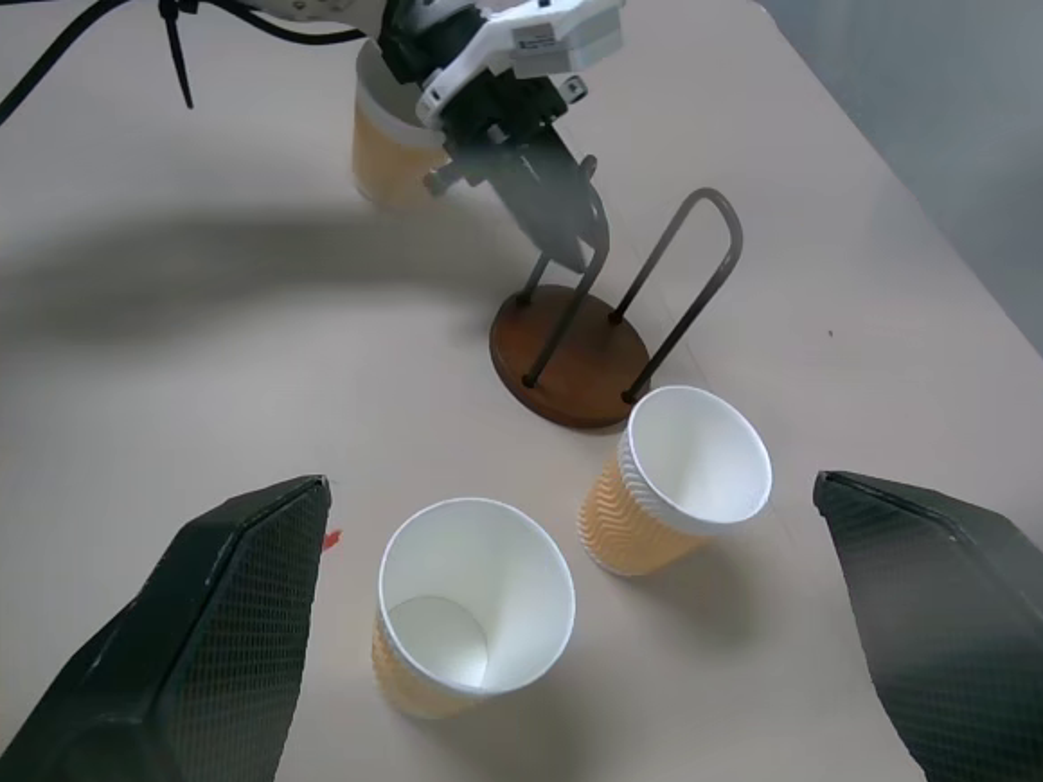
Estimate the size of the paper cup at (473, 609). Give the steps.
Actual span ≈ 7.5 cm
Edges: (473, 500), (473, 703)
Span in pixels = 703 − 500 = 203 px
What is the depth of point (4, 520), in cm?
29.3
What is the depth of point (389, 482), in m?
0.360
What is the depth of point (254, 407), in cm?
35.6
